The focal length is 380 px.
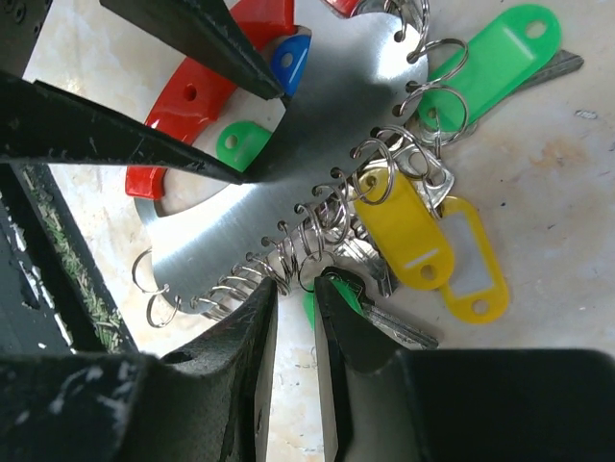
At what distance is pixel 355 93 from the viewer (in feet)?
0.443

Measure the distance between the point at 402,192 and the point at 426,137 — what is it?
0.022 meters

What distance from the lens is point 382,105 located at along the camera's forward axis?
132 millimetres

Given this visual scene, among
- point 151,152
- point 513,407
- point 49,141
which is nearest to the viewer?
point 513,407

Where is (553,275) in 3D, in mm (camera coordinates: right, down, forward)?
(85, 14, 129)

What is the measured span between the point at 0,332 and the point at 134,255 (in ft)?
0.402

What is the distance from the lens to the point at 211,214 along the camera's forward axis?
0.166 meters

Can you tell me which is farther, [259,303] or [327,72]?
[327,72]

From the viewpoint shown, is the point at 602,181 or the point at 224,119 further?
the point at 224,119

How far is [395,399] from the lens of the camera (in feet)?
0.126

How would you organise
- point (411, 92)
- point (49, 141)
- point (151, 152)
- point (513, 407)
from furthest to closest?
point (411, 92) > point (151, 152) > point (49, 141) > point (513, 407)

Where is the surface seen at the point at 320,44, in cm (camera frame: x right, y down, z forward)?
(0.5, -7.0, 13.8)

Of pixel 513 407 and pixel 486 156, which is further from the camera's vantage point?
pixel 486 156

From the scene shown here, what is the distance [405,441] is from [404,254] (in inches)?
4.20

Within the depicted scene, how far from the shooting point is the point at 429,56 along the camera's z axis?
13.3cm

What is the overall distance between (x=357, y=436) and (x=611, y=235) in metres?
0.115

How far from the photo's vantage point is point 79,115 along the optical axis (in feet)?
0.283

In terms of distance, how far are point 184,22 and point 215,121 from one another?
0.191 ft

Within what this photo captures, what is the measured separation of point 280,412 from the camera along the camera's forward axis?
17.3cm

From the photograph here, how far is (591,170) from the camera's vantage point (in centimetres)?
12.1

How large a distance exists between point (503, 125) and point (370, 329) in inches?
3.43

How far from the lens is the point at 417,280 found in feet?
0.456

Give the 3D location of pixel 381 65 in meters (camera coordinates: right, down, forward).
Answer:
(0.026, -0.059, 0.131)
